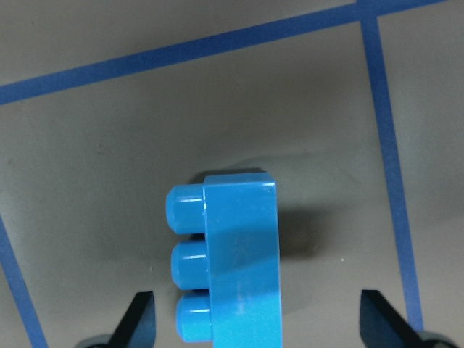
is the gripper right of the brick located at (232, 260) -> yes
